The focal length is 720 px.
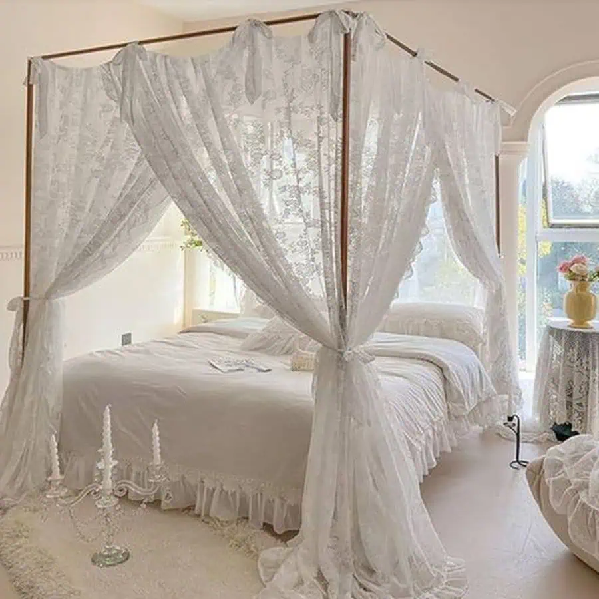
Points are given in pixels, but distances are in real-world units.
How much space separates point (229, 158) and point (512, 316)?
294cm

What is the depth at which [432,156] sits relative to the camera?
10.1 feet

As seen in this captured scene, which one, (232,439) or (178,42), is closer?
(232,439)

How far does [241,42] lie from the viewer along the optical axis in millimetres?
2682

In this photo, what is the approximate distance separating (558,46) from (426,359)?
2.47 m

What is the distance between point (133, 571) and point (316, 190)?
5.08ft

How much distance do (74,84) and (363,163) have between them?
58.3 inches

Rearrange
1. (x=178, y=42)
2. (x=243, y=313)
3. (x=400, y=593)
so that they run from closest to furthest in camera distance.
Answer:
(x=400, y=593) < (x=243, y=313) < (x=178, y=42)

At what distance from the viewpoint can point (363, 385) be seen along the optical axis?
2.60 metres

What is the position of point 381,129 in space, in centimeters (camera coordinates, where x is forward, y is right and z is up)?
(269, 31, 64)

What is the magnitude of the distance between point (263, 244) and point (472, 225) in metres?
1.62

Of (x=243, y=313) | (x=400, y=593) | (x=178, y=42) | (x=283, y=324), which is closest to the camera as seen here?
(x=400, y=593)

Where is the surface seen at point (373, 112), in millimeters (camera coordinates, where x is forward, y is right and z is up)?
(2756, 283, 719)

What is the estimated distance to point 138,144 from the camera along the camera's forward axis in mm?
2883

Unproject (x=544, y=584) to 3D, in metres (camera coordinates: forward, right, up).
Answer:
(2.64, 0.90, -1.05)

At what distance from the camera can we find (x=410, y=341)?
4.12 metres

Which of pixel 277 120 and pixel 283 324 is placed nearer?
pixel 277 120

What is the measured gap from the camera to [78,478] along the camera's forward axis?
11.0 feet

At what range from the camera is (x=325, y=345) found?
264 centimetres

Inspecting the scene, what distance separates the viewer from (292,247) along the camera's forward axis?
8.72ft

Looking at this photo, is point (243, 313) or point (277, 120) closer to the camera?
point (277, 120)

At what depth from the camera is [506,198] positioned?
4.97m

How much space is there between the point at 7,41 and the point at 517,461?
3869mm
